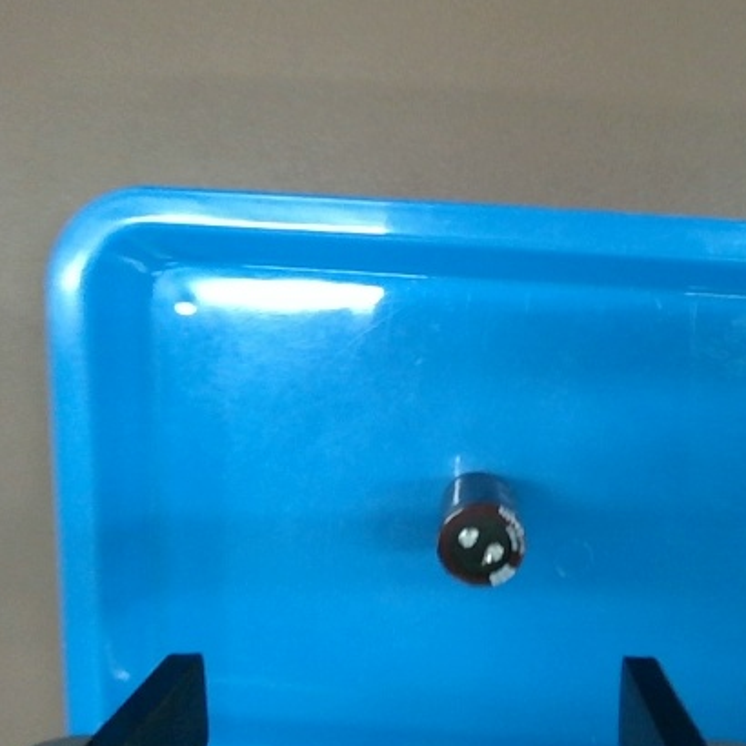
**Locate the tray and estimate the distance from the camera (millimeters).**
(x=506, y=213), 237 mm

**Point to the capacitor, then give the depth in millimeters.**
(x=484, y=528), 234 mm

